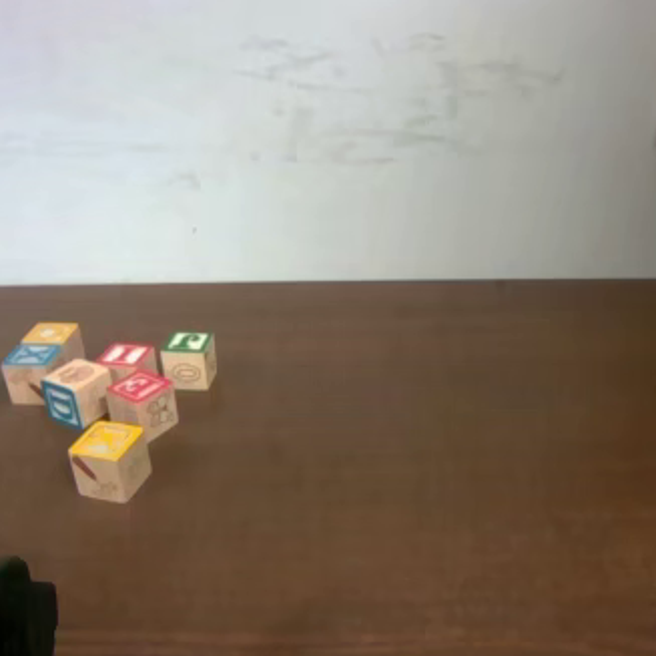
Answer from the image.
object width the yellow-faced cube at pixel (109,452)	4 cm
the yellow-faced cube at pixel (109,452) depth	35 cm
